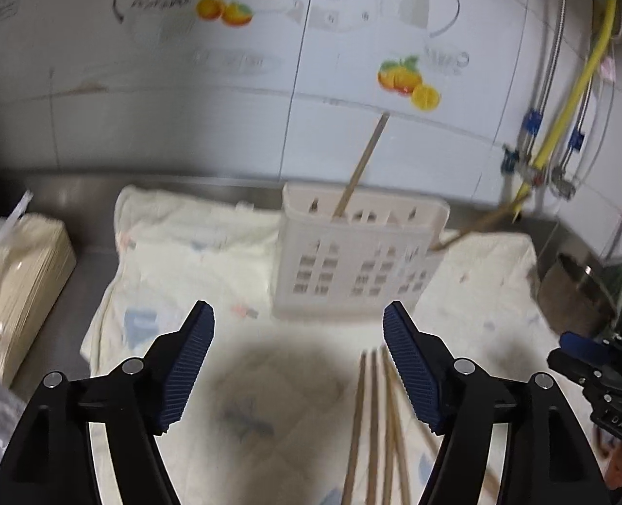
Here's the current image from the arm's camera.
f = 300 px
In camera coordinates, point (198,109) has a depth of 30.6 cm.
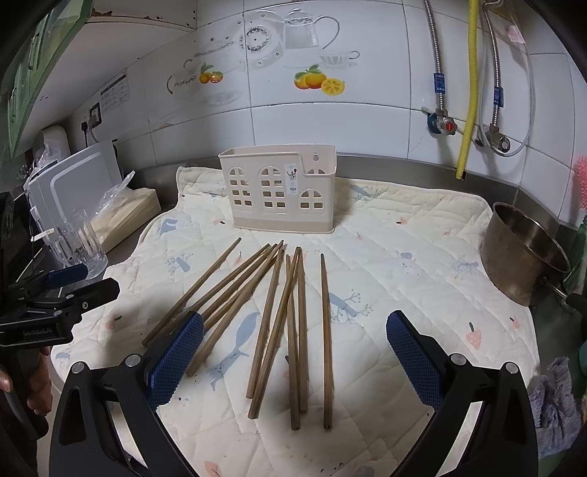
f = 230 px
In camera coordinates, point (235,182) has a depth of 36.8 cm.
